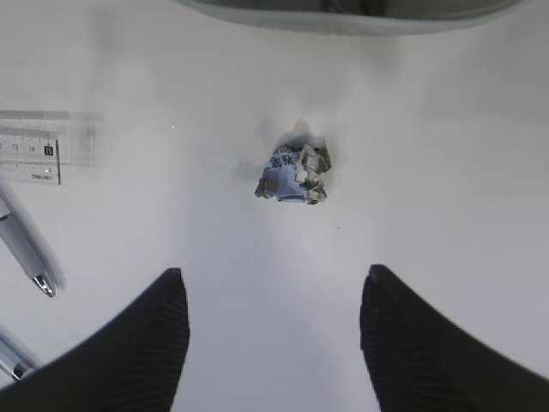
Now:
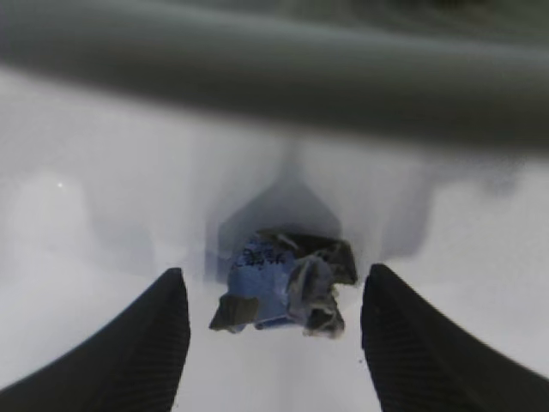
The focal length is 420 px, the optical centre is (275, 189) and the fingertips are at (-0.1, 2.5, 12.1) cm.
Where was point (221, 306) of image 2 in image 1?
[260, 183]
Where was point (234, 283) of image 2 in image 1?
[266, 175]
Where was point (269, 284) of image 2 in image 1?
[285, 177]
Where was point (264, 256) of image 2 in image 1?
[282, 160]
